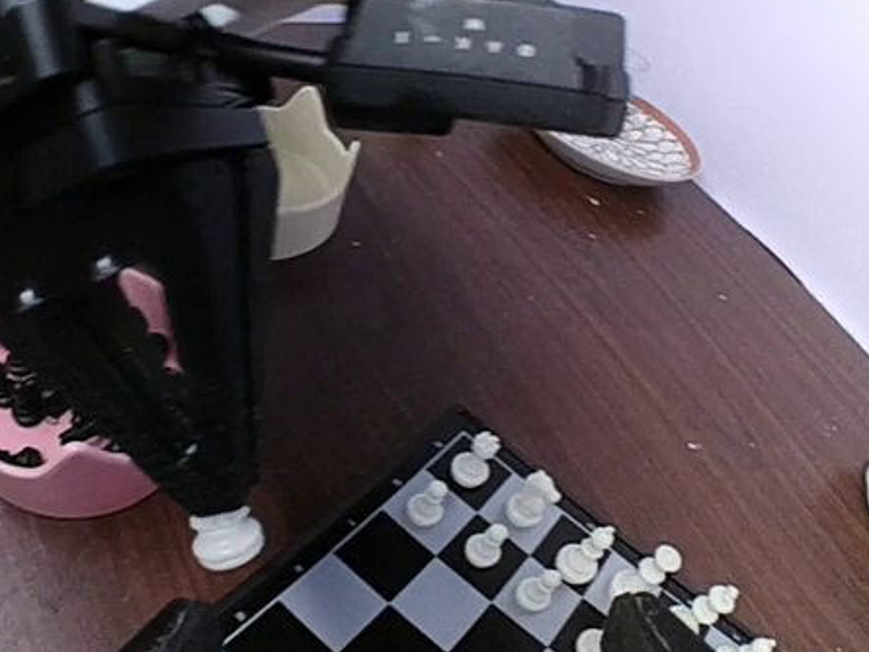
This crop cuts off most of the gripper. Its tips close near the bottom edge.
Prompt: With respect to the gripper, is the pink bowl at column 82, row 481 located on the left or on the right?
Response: Left, that's it.

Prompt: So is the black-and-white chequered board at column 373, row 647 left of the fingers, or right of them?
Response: I'd say left.

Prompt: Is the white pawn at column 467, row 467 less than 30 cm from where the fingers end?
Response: yes

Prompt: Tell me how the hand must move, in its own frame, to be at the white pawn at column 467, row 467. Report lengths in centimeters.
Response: It's 2.8 cm right, 11.2 cm down and 17.7 cm forward.

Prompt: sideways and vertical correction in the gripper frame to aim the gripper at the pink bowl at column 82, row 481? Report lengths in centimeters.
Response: The in-plane displacement from the gripper axis to the pink bowl at column 82, row 481 amounts to 12.5 cm left and 7.4 cm down.

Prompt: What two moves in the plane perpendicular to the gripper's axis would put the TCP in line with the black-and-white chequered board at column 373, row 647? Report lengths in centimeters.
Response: It's 1.3 cm left and 13.5 cm down.

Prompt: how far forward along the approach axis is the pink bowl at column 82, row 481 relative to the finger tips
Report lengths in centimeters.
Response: 11.5 cm from the fingertips.

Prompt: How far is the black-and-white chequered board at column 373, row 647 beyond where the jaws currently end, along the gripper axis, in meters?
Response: Around 0.092 m to go.

